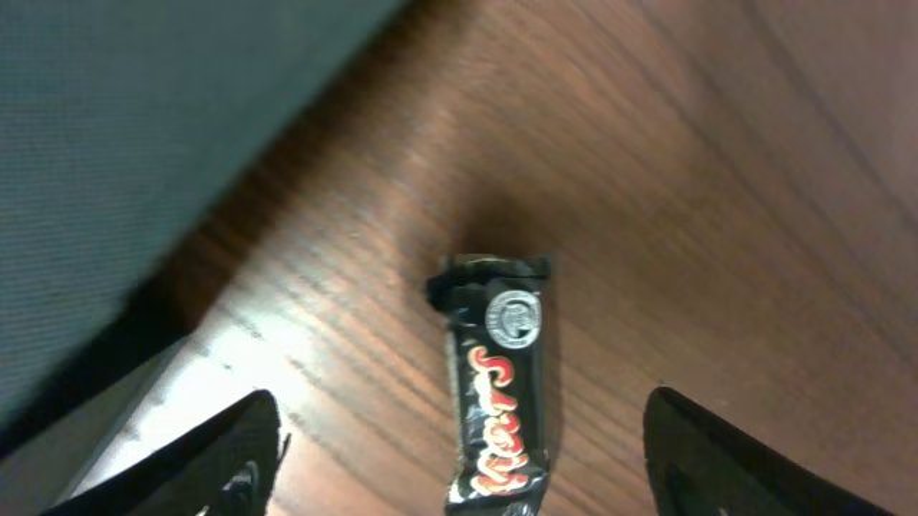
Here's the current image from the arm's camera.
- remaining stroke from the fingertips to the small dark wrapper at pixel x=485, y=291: 4 centimetres
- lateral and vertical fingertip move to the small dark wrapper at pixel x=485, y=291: Right 1 centimetre, up 1 centimetre
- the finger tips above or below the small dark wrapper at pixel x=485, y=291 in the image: Below
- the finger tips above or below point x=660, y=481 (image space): Above
